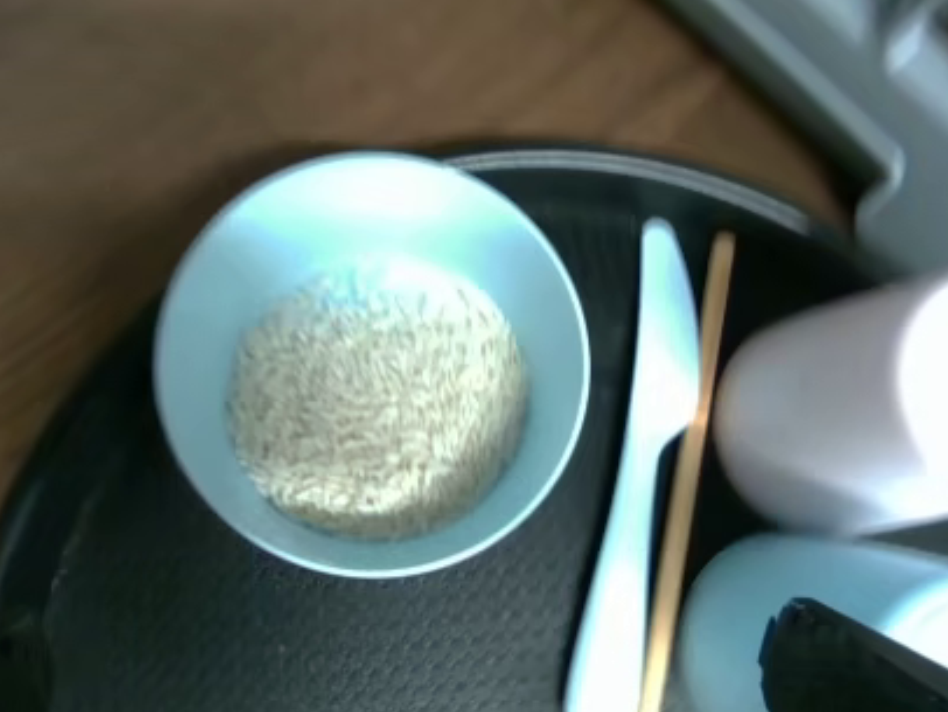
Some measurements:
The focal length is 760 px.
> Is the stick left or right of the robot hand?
right
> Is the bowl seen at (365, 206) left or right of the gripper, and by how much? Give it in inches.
0.5 inches to the left
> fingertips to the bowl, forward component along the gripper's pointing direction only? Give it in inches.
6.5 inches
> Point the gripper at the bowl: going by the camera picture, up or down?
up
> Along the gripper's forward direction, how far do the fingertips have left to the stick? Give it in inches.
7.2 inches
